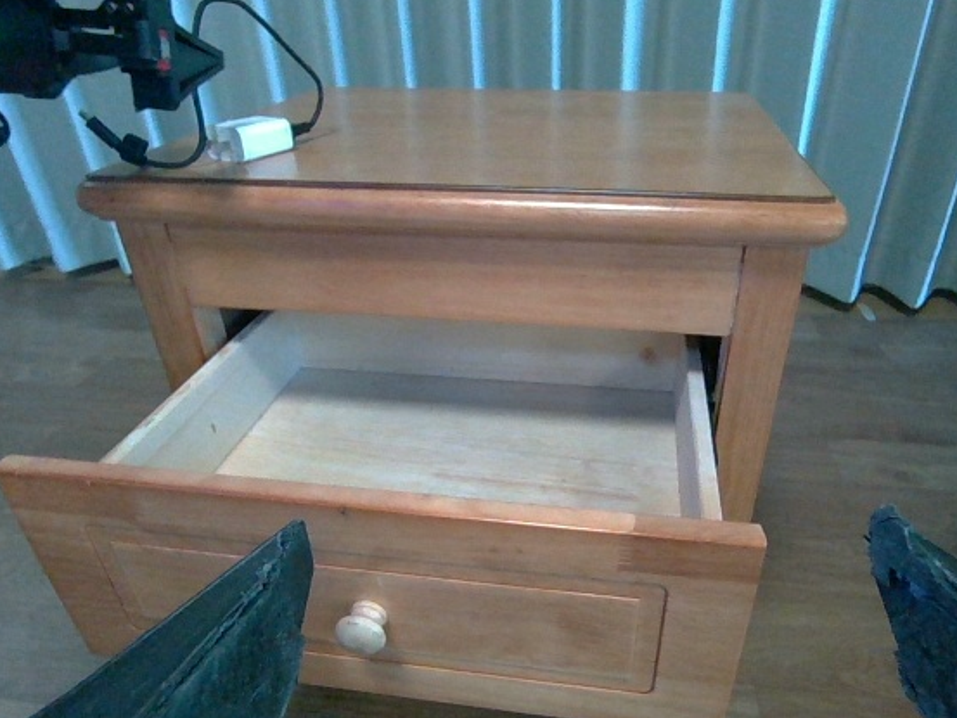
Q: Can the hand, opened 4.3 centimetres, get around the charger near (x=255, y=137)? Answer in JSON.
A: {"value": true}
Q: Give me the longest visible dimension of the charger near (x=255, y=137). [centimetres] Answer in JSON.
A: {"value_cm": 5.7}
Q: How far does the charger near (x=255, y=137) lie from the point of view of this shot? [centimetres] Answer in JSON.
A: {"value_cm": 47.3}
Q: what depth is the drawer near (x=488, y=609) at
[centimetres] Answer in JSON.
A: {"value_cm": 33.1}
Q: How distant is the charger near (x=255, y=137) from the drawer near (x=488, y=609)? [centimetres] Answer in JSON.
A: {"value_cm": 35.5}
